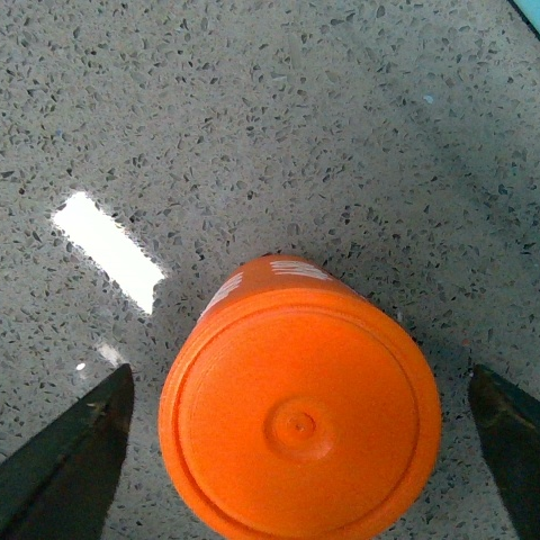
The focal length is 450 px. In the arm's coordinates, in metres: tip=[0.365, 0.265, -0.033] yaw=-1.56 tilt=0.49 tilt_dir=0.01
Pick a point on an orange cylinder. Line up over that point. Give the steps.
Orange cylinder: at (300, 421)
Spot straight below the gripper: (291, 375)
Offset right in the image ≈ -0.001 m
Offset up in the image ≈ 0.000 m
Image right, in the arm's axes = (cos(yaw), sin(yaw)) = (cos(-1.56), sin(-1.56)) = (0.011, -1.000)
Image up, in the arm's axes = (-sin(yaw), cos(yaw)) = (1.000, 0.011)
Move = offset right * image right + offset up * image up = -0.001 * (0.011, -1.000) + 0.000 * (1.000, 0.011) = (0.000, 0.001) m
New position = tip + move = (0.365, 0.265) + (0.000, 0.001) = (0.365, 0.266) m
Length of the move = sqrt(0.000^2 + 0.001^2) = 0.001 m
Already lined up (within 0.02 m)? 0.001 < 0.02, so yes
